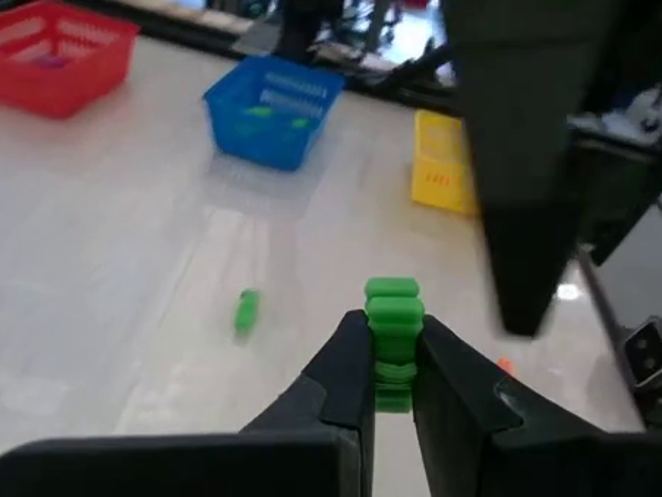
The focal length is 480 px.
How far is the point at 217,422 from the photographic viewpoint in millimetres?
288

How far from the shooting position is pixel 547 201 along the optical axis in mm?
109

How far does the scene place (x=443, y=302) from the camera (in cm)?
40.6

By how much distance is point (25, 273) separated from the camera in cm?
33.8

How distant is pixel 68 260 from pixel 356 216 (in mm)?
253

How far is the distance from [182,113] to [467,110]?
19.49 inches

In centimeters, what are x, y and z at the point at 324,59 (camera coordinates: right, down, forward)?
(-0.9, -28.0, 70.8)

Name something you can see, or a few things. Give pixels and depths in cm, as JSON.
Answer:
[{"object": "small green trinket", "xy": [391, 340], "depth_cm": 10.0}]

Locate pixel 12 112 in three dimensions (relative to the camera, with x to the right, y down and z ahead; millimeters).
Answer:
(-315, -135, 479)

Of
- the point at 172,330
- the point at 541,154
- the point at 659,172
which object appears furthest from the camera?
the point at 659,172

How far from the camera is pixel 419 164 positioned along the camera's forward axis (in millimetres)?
475

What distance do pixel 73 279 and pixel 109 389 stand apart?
0.097m

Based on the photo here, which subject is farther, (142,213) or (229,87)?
(229,87)

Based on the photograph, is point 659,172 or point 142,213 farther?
point 659,172

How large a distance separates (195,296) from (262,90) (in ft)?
1.074

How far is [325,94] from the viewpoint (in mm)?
577

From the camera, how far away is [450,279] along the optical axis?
431 mm

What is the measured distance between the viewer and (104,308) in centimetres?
33.1
